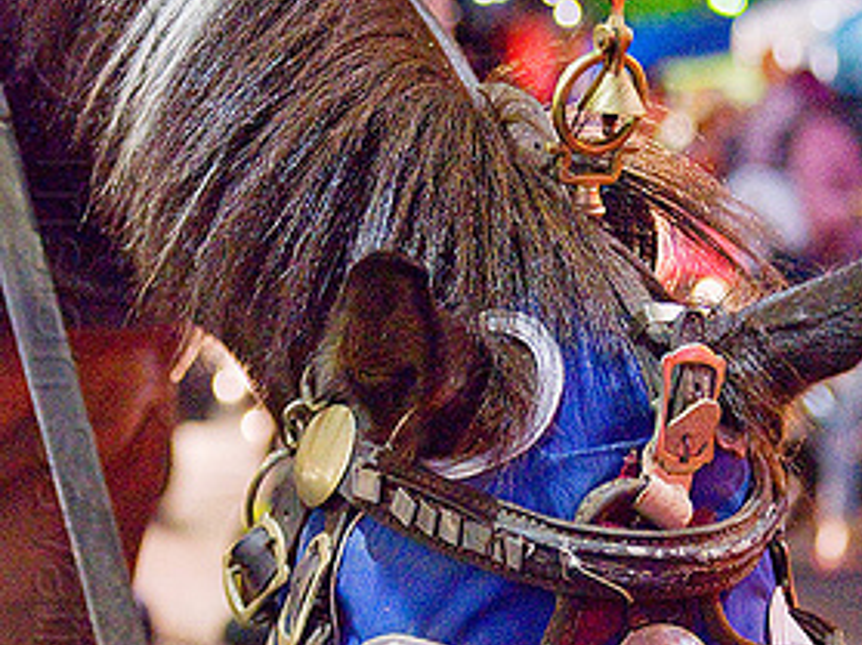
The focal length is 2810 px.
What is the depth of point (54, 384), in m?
1.45
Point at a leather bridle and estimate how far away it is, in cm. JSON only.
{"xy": [576, 587], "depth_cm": 123.1}
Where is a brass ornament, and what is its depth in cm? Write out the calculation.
Location: (322, 455)
Edge pixels: (307, 504), (341, 405)
Size in the image = √((341 − 307)² + (504 − 405)²) = 105 px
Physical size ≈ 4.8 cm
Distance = focal length × physical size / size in the image = 2810 × 4.8 / 105 = 128.5 cm
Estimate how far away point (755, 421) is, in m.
1.28
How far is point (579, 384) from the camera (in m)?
1.26
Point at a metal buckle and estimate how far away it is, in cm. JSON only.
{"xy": [304, 590], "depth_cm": 131.1}
